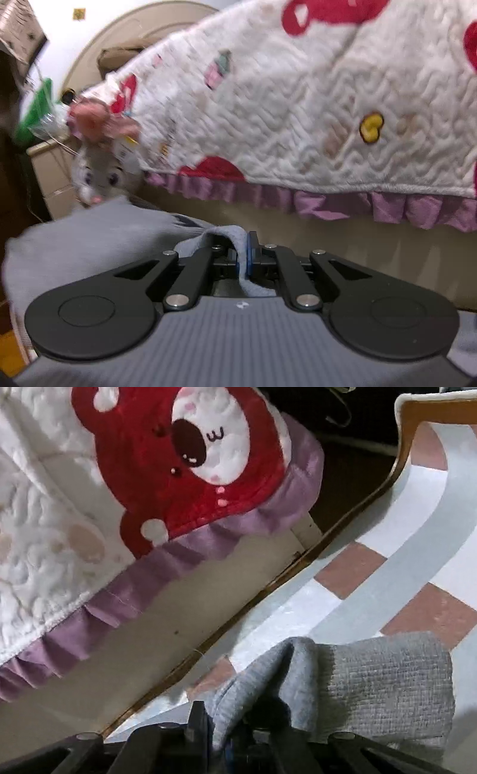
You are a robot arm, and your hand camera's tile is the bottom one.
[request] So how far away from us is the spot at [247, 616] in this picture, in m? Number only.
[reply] 0.457
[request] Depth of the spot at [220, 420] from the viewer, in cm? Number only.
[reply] 34.0
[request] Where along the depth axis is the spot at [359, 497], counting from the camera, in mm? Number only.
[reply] 478
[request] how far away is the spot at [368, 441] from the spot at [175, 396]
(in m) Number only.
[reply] 0.319
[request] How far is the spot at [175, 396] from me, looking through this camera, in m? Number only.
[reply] 0.334
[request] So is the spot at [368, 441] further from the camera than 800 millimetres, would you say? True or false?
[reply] false
